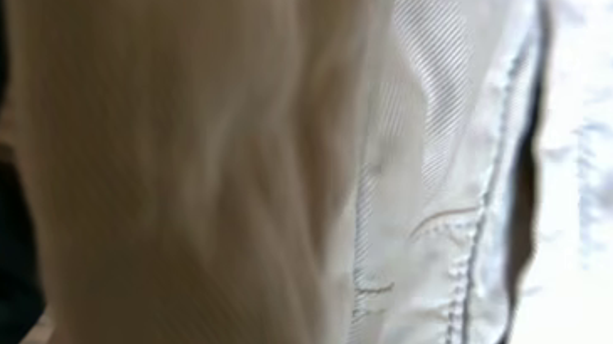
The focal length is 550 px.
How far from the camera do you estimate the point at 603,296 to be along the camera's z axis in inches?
8.70

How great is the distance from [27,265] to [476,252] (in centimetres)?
16.3

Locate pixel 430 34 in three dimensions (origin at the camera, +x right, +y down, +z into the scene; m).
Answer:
(0.039, -0.043, 0.180)

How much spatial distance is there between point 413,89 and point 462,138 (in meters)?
0.025

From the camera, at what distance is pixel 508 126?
0.639ft

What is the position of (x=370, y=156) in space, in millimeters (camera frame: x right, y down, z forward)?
(22, -5, 194)

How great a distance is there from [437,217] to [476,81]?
0.049 meters

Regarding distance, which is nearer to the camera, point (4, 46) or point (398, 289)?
point (4, 46)

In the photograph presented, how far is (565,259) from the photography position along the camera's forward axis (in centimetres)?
21.3

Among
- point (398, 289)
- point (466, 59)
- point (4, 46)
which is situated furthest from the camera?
point (398, 289)

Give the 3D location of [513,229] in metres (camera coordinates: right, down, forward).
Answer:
(0.075, 0.021, 0.206)

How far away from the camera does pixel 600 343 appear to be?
9.00 inches

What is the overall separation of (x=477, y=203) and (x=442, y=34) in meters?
0.061

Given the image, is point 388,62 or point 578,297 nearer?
point 388,62

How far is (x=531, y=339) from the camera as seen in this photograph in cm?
22.1

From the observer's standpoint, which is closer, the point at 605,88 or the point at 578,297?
the point at 605,88

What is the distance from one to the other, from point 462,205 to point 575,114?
4.8 cm

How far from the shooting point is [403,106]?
18.9cm

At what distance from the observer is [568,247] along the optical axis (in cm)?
21.1

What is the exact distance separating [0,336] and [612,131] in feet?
0.762

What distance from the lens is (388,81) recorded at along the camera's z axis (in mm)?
186

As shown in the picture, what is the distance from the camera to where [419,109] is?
0.190m

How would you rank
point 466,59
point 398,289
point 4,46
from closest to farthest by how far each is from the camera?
point 4,46
point 466,59
point 398,289
